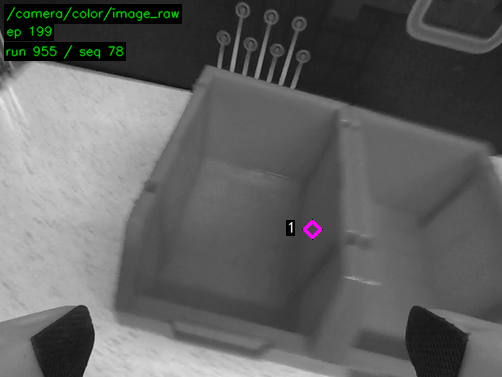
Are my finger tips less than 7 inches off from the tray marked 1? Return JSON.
{"result": false}

